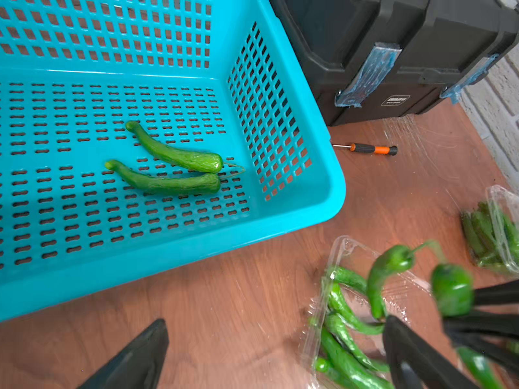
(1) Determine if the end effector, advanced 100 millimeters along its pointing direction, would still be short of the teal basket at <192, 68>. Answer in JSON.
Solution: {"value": true}
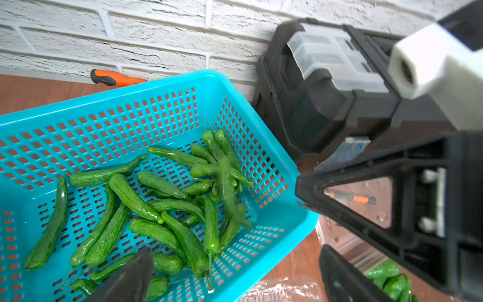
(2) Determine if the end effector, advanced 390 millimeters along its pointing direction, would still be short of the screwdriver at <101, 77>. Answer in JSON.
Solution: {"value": false}
